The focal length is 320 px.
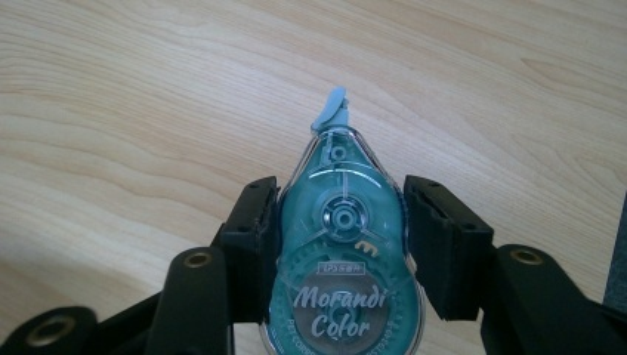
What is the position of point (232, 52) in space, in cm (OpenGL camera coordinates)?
(-5.5, 8.6, -22.0)

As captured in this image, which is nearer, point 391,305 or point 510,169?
point 391,305

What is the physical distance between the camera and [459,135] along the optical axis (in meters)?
0.202

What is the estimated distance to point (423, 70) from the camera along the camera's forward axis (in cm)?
21.3

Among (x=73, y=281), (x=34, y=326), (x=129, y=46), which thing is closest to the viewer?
(x=34, y=326)

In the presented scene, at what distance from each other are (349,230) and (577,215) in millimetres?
182

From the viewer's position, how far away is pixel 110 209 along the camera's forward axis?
19.9cm

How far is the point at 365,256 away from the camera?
0.270 feet

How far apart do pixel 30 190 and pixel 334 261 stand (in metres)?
0.222

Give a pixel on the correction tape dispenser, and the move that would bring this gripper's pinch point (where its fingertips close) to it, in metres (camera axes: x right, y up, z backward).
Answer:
[340,244], offset (-0.002, -0.011, 0.029)

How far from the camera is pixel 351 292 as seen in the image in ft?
0.266

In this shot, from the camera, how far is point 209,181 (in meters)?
0.201

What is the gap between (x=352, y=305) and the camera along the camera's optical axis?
0.081m

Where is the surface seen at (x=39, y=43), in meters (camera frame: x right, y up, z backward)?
(-0.194, 0.095, -0.226)

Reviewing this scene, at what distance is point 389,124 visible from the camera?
0.672 ft

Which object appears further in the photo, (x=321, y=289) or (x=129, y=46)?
(x=129, y=46)

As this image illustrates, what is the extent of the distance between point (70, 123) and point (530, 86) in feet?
0.996

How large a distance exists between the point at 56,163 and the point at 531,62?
1.042 feet
